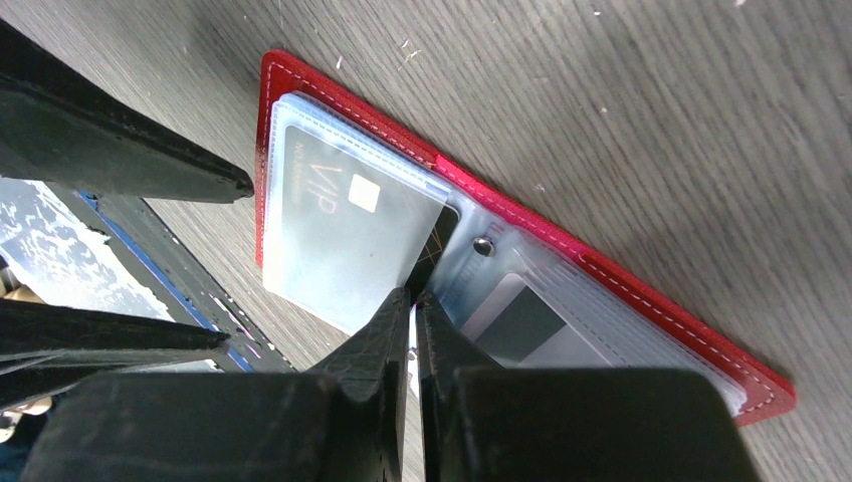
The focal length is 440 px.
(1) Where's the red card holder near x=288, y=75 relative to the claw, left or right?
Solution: Left.
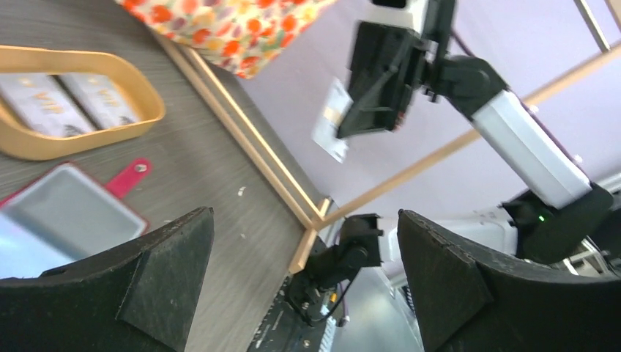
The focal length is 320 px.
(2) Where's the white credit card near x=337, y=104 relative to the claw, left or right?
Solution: Right.
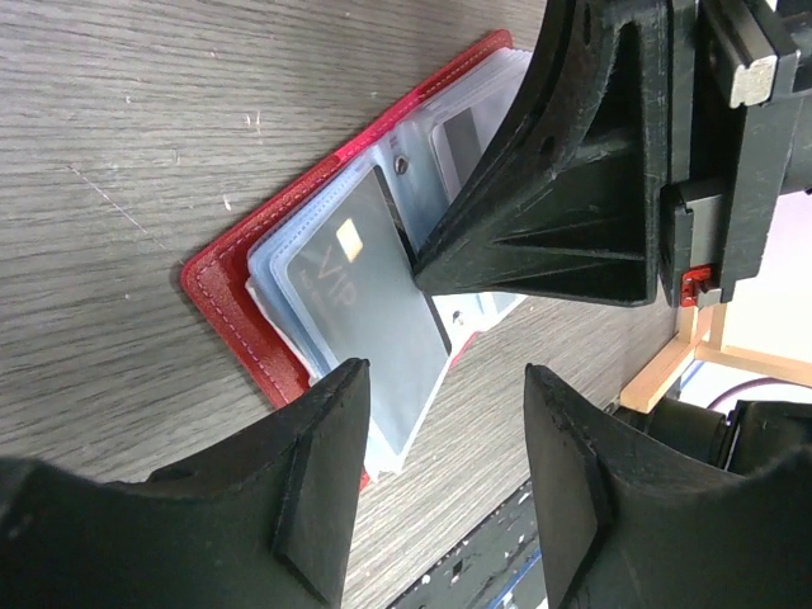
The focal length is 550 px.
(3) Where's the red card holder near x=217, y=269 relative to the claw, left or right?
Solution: Left.
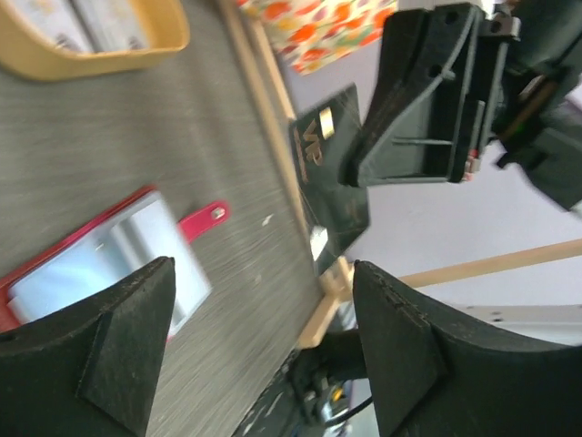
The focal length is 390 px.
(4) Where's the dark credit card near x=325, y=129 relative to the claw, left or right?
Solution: Right.
